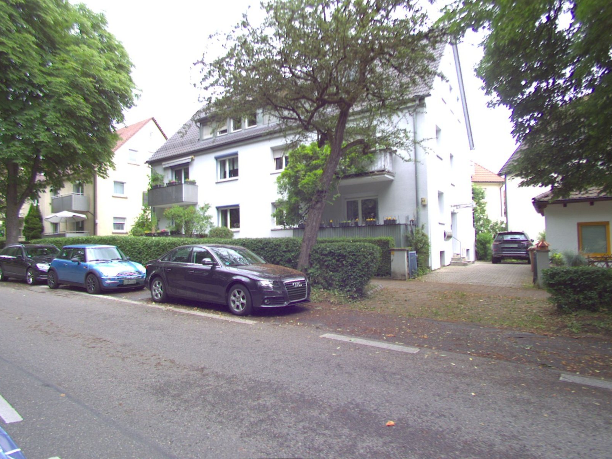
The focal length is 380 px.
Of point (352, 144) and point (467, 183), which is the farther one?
point (467, 183)

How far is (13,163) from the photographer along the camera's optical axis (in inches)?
808

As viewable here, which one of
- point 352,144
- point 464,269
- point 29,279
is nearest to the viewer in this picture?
point 352,144

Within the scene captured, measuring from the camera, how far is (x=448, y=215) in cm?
1831

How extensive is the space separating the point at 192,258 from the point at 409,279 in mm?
7591

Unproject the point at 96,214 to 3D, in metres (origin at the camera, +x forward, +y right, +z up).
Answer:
(29.06, -16.44, 1.19)

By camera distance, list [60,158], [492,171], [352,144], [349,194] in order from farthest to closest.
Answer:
[492,171] > [60,158] > [349,194] > [352,144]

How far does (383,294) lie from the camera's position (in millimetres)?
9954

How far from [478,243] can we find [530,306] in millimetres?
21719

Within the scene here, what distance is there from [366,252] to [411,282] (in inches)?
148

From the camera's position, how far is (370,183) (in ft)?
55.6

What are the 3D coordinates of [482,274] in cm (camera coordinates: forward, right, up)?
(1413, 634, -156)

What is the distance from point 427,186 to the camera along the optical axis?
15.6 m

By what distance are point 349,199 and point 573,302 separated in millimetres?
11316

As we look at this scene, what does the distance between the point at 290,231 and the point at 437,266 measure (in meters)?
6.98

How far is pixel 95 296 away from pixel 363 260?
7262 millimetres

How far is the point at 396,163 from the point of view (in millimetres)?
16332

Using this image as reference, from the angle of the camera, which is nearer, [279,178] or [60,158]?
[279,178]

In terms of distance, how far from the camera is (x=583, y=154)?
789 cm

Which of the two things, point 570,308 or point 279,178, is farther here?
point 279,178

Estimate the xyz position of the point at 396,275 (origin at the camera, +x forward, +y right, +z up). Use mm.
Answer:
(13239, 3063, -1519)

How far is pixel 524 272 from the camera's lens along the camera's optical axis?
565 inches

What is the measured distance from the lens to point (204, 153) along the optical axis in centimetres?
2252
